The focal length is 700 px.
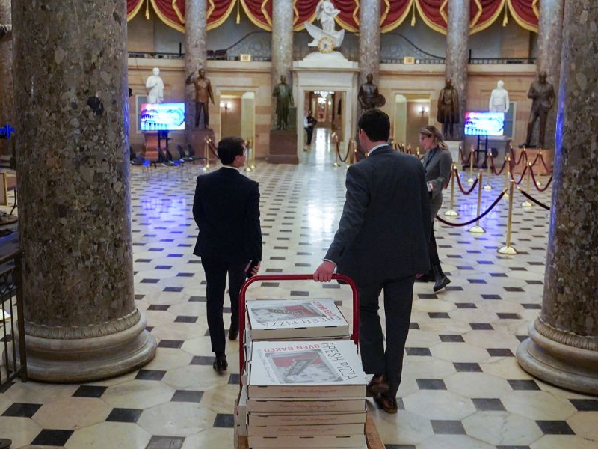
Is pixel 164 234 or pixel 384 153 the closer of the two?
pixel 384 153

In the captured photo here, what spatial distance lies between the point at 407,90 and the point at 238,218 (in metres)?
18.3

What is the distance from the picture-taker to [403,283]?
12.6ft

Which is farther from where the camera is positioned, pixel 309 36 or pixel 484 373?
pixel 309 36

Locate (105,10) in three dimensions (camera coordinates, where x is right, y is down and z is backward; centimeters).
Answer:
(-118, -130, -425)

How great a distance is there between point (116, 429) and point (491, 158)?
15294 millimetres

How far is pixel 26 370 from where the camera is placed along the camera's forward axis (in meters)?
4.40

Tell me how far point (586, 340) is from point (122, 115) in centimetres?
326

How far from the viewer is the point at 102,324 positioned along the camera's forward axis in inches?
177

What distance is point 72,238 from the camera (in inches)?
171

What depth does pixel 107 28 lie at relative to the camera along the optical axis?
426 centimetres

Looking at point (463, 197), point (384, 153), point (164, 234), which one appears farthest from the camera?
point (463, 197)

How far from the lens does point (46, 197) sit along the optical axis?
4.29 meters

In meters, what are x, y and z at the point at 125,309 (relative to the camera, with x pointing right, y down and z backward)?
(-1.15, 0.56, -4.64)

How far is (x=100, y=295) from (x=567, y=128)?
312 centimetres

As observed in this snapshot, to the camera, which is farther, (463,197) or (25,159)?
(463,197)

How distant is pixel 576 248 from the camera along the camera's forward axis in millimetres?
4311

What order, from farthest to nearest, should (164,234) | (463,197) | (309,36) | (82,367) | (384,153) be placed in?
(309,36), (463,197), (164,234), (82,367), (384,153)

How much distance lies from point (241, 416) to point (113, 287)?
1893mm

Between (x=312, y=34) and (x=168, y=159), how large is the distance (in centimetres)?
577

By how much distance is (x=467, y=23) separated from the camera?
2000 centimetres

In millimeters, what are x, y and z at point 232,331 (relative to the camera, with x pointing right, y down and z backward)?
(-501, 803, -5240)

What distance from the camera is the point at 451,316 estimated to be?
19.5 feet
